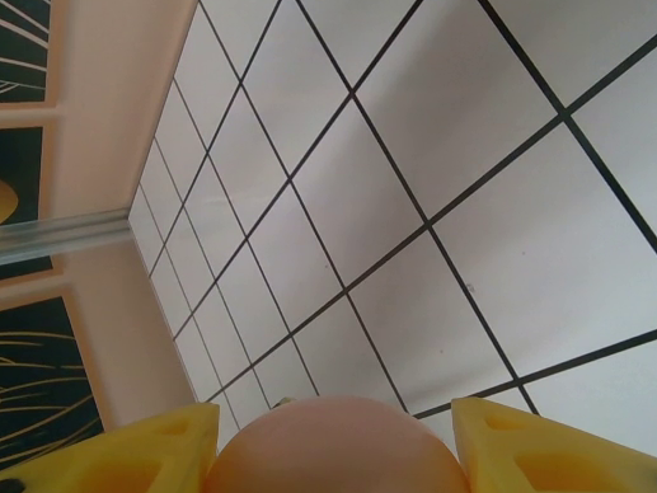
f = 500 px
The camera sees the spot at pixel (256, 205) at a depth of 44.8 cm.
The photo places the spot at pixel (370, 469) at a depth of 7.8 cm.
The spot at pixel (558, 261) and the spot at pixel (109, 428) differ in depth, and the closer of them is the spot at pixel (558, 261).
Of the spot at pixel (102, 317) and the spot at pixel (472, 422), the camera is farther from the spot at pixel (102, 317).
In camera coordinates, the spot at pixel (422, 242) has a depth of 30.4 cm.
